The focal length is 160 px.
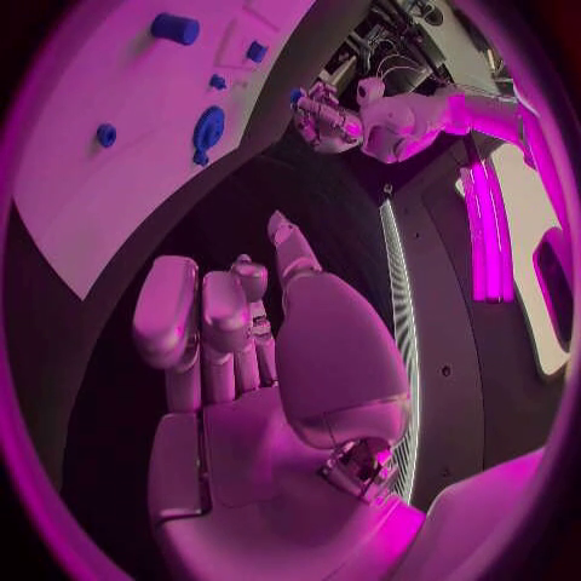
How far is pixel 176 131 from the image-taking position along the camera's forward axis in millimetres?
133

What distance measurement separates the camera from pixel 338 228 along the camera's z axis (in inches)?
52.07

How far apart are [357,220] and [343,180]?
0.544m

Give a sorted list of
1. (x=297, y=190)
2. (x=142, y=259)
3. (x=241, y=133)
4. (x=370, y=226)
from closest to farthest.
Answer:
(x=142, y=259) → (x=241, y=133) → (x=297, y=190) → (x=370, y=226)

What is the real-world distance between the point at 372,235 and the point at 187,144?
6.514 ft

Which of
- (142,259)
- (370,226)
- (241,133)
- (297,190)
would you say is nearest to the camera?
(142,259)

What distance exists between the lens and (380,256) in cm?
168.8

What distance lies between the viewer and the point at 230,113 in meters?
0.207

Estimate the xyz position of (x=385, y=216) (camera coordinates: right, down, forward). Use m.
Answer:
(1.584, -0.943, 2.227)

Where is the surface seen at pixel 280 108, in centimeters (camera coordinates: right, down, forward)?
(-2.0, -44.5, 38.0)

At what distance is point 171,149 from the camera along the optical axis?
0.145 metres

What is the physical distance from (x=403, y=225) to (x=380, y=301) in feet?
3.858

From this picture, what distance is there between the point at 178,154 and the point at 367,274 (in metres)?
1.470

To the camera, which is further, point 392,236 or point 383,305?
point 392,236

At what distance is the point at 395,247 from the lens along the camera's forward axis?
177.9 centimetres

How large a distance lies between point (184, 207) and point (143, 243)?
4.42 inches

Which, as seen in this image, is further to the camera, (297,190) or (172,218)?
(297,190)

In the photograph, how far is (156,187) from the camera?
161 millimetres

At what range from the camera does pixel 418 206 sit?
1.680 meters

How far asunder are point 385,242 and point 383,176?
101.8 cm

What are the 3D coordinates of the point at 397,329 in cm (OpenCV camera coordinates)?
(101.3, 29.7, 126.6)

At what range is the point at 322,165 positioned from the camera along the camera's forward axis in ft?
5.375

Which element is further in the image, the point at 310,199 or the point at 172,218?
the point at 310,199
